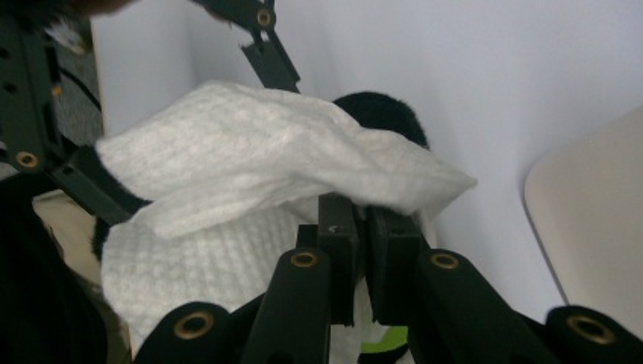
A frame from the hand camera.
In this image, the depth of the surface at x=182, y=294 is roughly 91 millimeters.
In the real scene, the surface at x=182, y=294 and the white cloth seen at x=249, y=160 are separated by 42 millimeters, point to point.
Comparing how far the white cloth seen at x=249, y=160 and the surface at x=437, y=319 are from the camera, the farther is the white cloth seen at x=249, y=160.
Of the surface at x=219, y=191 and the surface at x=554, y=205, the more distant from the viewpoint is the surface at x=554, y=205.
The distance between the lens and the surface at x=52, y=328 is 295 millimeters.
